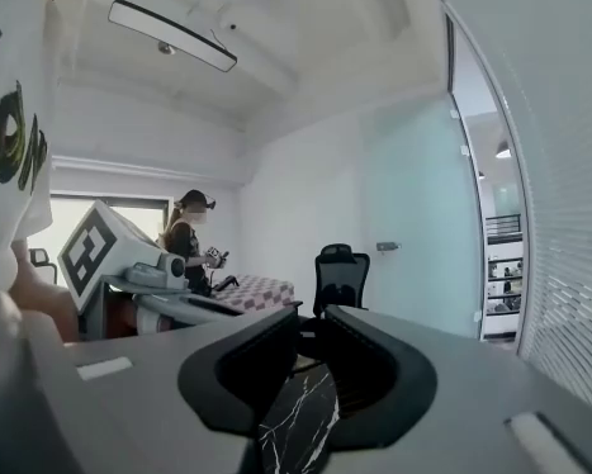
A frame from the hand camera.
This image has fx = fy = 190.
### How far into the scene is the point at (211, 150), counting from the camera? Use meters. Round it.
2.59 meters

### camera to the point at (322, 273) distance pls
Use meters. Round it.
1.77 meters

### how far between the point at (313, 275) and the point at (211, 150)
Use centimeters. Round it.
231 centimeters

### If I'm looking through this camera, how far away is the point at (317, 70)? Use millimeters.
1919 millimeters

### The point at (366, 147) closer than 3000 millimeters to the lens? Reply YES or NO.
YES

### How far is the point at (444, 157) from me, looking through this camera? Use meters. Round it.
1.25 meters

